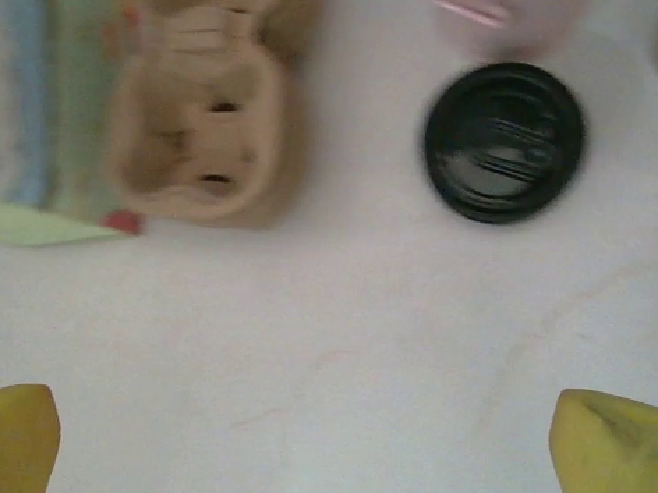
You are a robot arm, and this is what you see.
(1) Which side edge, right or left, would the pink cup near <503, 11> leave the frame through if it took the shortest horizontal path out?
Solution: right
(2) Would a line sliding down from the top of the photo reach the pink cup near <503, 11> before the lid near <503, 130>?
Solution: yes
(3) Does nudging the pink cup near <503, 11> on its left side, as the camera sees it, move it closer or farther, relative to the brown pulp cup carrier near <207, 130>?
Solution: farther
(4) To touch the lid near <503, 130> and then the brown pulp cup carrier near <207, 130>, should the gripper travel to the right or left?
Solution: left
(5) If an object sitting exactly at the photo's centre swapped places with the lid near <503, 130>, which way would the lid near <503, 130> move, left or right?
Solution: left
